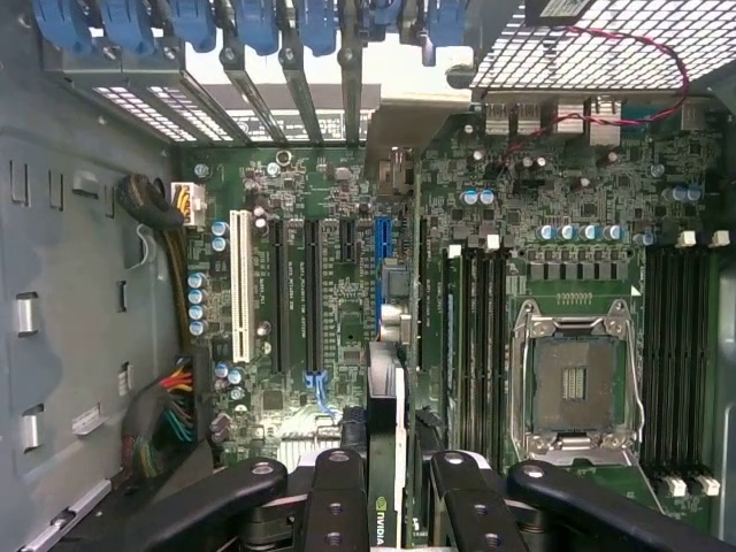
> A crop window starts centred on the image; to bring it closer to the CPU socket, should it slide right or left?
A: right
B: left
A
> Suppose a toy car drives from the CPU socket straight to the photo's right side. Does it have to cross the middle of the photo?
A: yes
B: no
B
